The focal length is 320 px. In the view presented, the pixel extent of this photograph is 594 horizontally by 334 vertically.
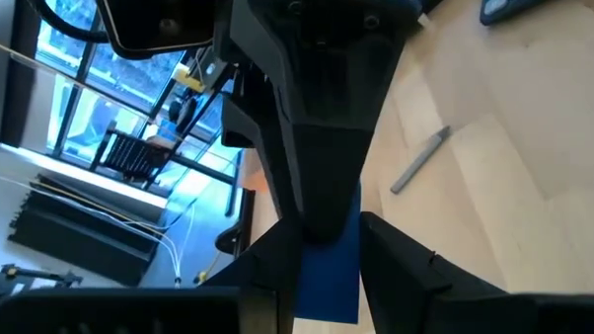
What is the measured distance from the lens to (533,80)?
0.27 m

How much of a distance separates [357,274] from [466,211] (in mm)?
217

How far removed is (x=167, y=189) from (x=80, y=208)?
1.20m

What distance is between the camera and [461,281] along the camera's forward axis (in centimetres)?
5.9

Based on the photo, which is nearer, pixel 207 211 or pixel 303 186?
pixel 303 186

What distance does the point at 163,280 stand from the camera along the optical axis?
395.1 centimetres

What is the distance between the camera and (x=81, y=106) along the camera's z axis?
3.92 m

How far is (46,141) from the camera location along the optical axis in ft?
14.16

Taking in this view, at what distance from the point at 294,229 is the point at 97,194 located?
5.58m

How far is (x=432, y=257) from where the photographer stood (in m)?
0.07

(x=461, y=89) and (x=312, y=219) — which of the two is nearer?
(x=312, y=219)

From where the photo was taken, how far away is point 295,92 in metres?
0.10

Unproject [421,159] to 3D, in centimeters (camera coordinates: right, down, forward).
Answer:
(13.1, -0.8, 33.2)

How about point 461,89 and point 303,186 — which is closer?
point 303,186

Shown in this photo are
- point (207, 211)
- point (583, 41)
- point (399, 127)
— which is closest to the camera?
point (583, 41)

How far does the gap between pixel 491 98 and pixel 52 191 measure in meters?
5.60

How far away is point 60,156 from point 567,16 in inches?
217.77

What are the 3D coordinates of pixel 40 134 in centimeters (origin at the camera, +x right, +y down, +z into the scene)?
(-335.4, -41.9, 422.5)

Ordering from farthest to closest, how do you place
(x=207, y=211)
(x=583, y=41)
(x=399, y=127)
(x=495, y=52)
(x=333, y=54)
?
(x=207, y=211), (x=399, y=127), (x=495, y=52), (x=583, y=41), (x=333, y=54)

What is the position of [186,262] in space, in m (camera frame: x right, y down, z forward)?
(-1.214, 1.054, 3.533)

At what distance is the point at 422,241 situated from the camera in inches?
11.50

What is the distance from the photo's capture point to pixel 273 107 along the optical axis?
0.14m

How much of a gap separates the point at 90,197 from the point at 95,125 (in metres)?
1.25
